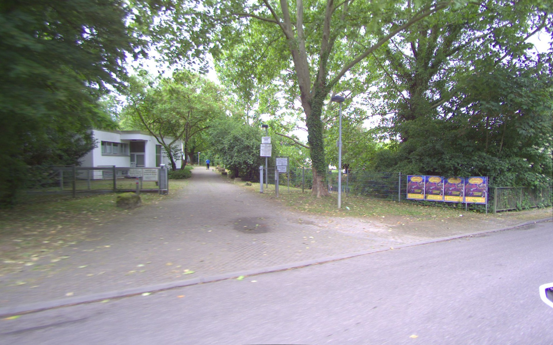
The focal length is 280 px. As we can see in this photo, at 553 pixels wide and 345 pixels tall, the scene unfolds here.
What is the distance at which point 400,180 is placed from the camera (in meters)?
13.0

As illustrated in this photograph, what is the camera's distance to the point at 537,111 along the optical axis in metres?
10.4

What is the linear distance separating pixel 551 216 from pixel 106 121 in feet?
62.0

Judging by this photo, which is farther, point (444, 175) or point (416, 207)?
point (444, 175)

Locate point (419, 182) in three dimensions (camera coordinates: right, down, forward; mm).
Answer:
(6116, 312, 12336)

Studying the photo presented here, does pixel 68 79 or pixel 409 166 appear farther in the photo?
pixel 409 166

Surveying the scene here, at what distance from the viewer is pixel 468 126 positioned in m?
12.5

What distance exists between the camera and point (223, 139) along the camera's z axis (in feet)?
74.7

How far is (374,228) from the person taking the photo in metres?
7.64

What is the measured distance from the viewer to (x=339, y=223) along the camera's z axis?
8.20 metres

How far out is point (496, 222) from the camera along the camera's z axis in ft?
29.2

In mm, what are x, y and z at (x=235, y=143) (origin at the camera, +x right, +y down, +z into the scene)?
(-3623, -2507, 23618)

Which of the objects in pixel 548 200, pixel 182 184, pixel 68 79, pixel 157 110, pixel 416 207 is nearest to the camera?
pixel 68 79

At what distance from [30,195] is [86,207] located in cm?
429

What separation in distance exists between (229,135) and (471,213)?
1767 cm

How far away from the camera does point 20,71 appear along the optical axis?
4622mm

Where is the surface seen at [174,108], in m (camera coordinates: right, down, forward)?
(-10.86, -6.60, 29.43)

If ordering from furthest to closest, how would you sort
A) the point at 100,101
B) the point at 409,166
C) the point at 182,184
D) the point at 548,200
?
the point at 100,101, the point at 182,184, the point at 548,200, the point at 409,166

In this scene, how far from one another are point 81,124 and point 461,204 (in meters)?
17.6

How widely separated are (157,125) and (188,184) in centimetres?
1559

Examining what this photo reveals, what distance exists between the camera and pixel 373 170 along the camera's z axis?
14.8 metres

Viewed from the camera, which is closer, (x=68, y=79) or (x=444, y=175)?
(x=68, y=79)

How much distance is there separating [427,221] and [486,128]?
711cm
